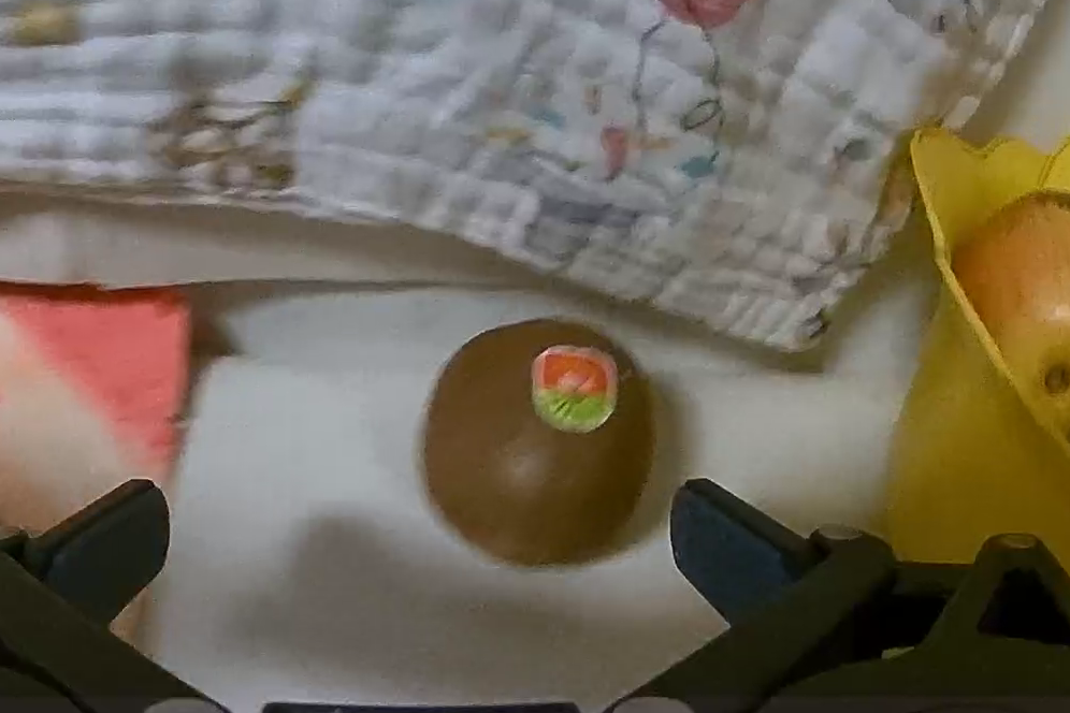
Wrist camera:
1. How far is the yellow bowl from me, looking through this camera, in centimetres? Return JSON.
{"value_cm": 14.4}
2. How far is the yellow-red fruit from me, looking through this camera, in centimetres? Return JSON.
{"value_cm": 12.9}
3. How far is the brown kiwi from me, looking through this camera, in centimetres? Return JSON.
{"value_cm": 17.0}
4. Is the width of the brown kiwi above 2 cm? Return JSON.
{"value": true}
